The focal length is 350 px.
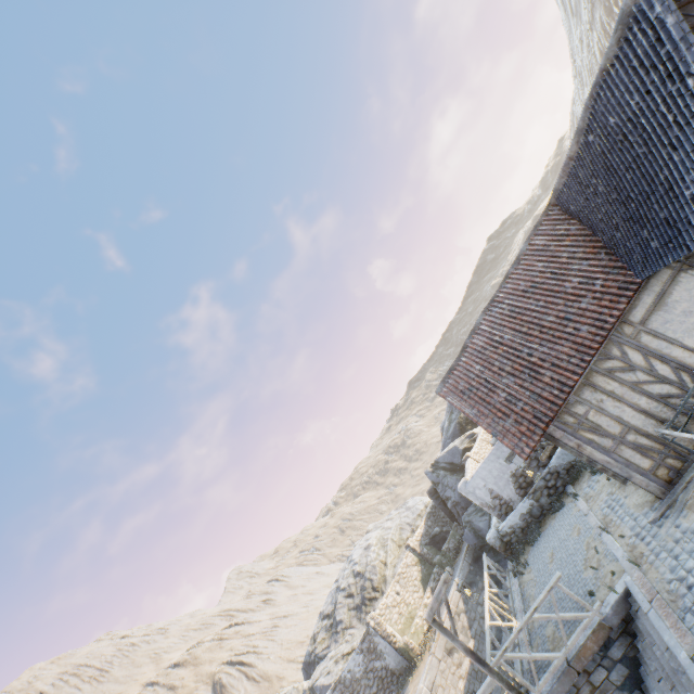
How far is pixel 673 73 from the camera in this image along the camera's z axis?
534 centimetres

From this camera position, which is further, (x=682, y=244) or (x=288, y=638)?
(x=288, y=638)

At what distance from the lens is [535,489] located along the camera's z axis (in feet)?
47.4

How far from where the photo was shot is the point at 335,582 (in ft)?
114

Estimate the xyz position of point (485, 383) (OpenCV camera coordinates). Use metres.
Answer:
(4.51, 1.19, 11.33)

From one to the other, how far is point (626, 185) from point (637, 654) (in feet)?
34.6

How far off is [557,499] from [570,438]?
22.6ft

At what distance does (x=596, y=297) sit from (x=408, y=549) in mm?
22672

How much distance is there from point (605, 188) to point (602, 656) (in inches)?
437

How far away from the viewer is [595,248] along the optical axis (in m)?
9.98

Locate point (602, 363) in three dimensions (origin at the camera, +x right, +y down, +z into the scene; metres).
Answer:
(6.52, 0.43, 8.86)

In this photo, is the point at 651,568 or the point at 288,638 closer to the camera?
the point at 651,568

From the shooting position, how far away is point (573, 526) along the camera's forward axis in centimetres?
1171

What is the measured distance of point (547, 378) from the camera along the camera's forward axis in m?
9.60

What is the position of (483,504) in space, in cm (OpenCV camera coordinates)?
(620, 719, 1581)

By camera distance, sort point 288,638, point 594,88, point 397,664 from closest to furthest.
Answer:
point 594,88 < point 397,664 < point 288,638

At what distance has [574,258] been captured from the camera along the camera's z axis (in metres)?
10.5

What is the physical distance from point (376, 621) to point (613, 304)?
21609mm

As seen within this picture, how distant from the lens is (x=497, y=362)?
11281 mm

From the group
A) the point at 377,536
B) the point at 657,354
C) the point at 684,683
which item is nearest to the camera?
the point at 684,683

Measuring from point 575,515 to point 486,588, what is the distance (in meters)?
4.02

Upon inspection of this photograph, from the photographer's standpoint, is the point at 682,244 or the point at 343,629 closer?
the point at 682,244

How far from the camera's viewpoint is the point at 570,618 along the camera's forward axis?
27.0ft
